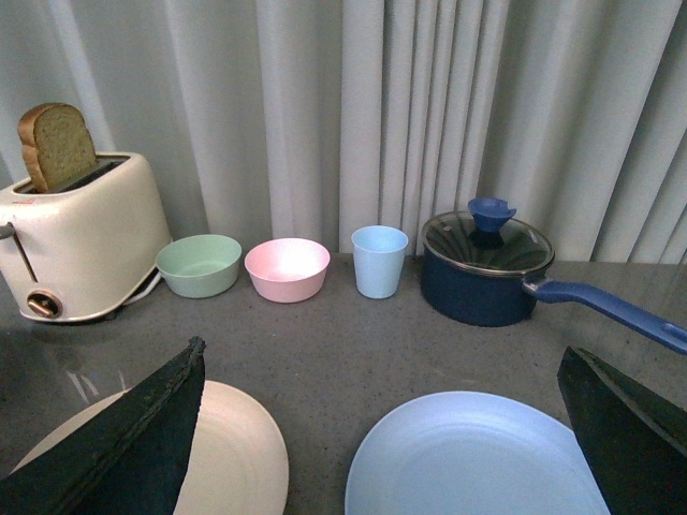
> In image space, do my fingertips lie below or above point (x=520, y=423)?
above
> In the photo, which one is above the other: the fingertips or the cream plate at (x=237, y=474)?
the fingertips
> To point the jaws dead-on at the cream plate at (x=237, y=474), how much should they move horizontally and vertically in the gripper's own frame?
left by 9.6 centimetres / down by 25.7 centimetres
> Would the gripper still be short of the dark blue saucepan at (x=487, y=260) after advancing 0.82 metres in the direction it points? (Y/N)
N
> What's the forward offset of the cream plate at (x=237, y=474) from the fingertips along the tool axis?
about 14.0 centimetres
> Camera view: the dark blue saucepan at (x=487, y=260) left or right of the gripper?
right
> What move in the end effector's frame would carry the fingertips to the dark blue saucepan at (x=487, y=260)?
right by 16.4 centimetres / down by 18.5 centimetres / forward by 37.1 centimetres
